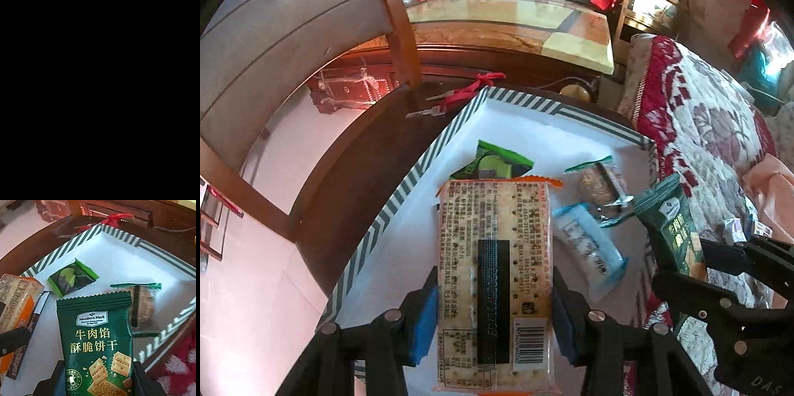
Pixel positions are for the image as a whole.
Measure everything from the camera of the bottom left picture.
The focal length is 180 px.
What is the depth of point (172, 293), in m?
0.22
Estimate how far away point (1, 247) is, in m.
1.34
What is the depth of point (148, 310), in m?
0.20
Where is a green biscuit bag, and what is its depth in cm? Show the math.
Location: (98, 355)
Edges: (65, 368), (132, 361)
Size in the image = sqrt((132 - 65)^2 + (368 - 361)^2) = 67 px
Real size: about 4.4 cm
Depth = focal length * real size / size in the image = 180 * 4.4 / 67 = 11.8 cm
